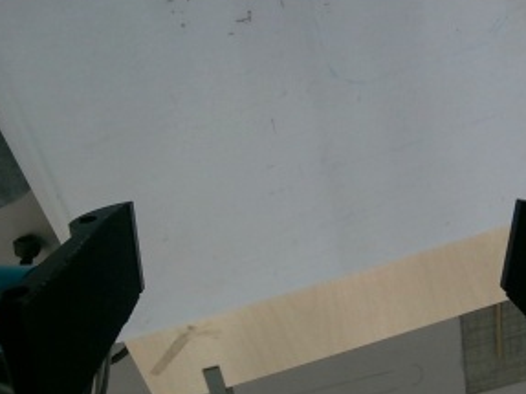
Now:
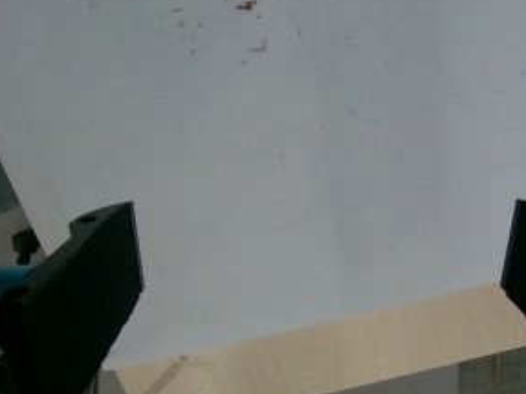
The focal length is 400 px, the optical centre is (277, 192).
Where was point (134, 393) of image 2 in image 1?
[145, 365]
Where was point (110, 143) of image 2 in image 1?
[110, 118]
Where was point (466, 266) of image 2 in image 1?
[453, 219]
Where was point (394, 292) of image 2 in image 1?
[388, 248]
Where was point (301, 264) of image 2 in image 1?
[297, 226]
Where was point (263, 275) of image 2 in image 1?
[261, 239]
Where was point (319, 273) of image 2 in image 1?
[315, 234]
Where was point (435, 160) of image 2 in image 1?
[416, 117]
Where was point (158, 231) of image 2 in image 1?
[160, 201]
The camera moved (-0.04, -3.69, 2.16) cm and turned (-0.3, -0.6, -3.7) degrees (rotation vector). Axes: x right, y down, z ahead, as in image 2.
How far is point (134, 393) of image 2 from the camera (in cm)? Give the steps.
Match in image 1: (145, 365)
Lens distortion: small
With the camera's turn undone = (145, 365) rotated by (0.3, 0.6, 3.7) degrees = (139, 353)
Parallax in y = 353 - 393 = -40 px
Pixels from centre = 353 - 192 = 161 px
Depth = (focal length * move down - pixels from centre * move ahead) / parallax = (400 * (-3.69) - 161 * 2.16) / (-40) = (-1476 - 347.76) / (-40) = -1823.76 / (-40) = 45.6 cm
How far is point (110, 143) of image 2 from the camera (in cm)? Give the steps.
Match in image 1: (110, 118)
Lens distortion: small
With the camera's turn undone = (110, 118) rotated by (0.3, 0.6, 3.7) degrees = (120, 106)
Parallax in y = 106 - 143 = -37 px
Pixels from centre = 106 - 192 = -86 px
Depth = (focal length * move down - pixels from centre * move ahead) / parallax = (400 * (-3.69) - (-86) * 2.16) / (-37) = (-1476 - (-185.76)) / (-37) = -1290.24 / (-37) = 34.9 cm
